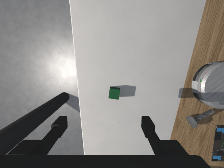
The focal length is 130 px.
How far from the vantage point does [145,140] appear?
28.3cm

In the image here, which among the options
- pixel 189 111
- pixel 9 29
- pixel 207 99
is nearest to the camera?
pixel 207 99

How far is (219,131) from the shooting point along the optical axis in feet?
0.918

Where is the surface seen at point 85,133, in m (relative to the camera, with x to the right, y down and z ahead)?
(-0.056, 0.106, 0.280)

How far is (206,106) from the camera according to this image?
272mm

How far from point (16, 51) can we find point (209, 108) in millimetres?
1385

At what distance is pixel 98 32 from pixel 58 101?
0.847 metres

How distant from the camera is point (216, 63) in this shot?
0.232 meters

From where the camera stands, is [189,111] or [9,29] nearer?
[189,111]

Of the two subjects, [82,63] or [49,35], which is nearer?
[82,63]

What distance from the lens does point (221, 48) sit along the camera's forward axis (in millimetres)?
254

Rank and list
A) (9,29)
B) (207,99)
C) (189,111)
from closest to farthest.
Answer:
(207,99) < (189,111) < (9,29)

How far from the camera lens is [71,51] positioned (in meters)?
1.146

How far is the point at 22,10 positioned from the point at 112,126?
1.297 metres

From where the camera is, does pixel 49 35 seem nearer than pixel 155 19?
No

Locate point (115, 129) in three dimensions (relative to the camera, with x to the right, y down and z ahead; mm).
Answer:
(8, 96, 279)

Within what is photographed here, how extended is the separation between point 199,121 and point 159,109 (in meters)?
0.090

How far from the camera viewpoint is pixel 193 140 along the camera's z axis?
28.3cm

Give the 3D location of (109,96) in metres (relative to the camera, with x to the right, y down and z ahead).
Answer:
(-0.005, 0.023, 0.248)

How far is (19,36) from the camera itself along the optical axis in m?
1.124

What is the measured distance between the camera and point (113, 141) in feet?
0.929

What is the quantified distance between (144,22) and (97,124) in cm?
21.9

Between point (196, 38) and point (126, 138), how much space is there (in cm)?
24.2
